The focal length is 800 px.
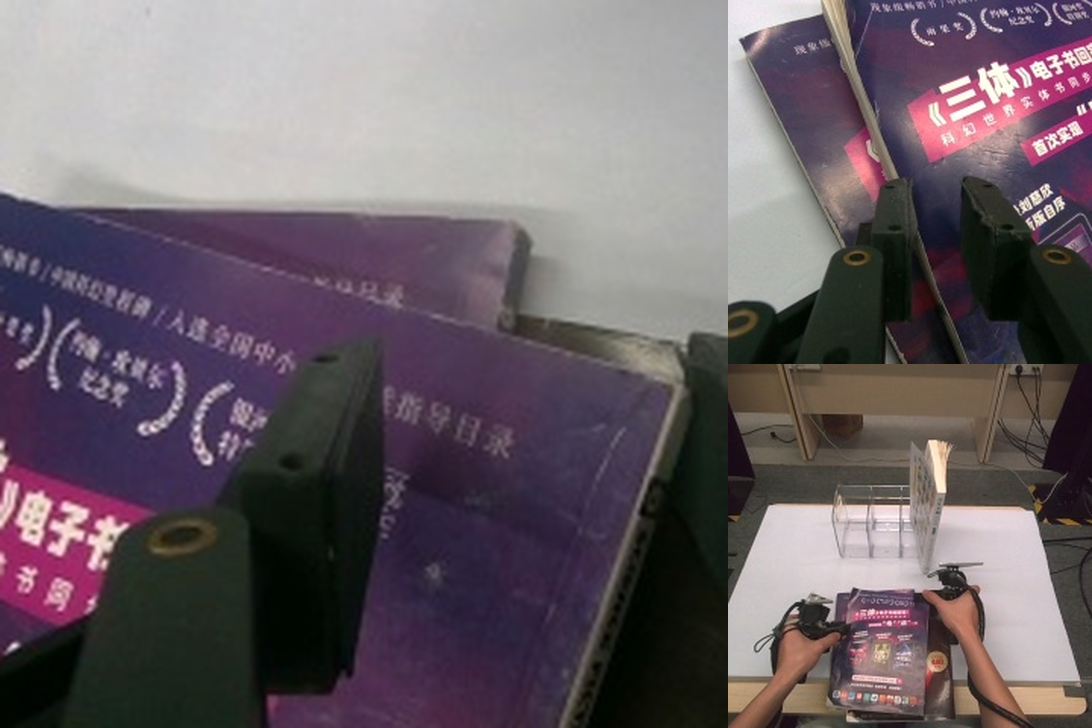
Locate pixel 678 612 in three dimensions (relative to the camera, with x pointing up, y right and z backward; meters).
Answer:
(-0.028, 0.035, -0.086)

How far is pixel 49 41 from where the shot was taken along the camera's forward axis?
0.811 ft

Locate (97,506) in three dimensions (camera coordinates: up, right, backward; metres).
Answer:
(-0.025, -0.047, -0.149)

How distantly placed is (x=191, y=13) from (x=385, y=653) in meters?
0.175

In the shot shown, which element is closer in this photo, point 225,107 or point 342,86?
point 342,86

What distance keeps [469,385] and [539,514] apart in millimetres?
18

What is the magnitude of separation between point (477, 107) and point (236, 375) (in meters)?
0.067

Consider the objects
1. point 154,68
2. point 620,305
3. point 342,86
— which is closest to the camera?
point 620,305

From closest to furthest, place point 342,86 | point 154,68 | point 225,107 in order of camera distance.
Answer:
point 342,86, point 225,107, point 154,68

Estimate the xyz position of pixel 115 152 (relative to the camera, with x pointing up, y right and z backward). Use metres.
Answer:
(0.055, -0.063, -0.213)

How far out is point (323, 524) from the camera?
0.241ft

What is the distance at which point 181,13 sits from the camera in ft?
0.699

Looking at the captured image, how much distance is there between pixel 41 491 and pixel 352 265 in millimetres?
79

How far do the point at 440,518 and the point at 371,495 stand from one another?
0.52 inches

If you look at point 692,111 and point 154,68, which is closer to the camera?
point 692,111

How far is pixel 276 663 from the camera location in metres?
0.078

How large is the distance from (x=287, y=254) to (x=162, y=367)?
0.098 ft

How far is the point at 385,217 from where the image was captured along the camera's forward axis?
136 millimetres

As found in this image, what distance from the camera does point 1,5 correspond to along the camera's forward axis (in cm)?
27.2

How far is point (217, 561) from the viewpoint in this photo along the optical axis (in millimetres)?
69

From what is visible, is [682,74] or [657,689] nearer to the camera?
[657,689]

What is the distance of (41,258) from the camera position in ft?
0.585

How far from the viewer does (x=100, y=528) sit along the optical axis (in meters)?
0.147
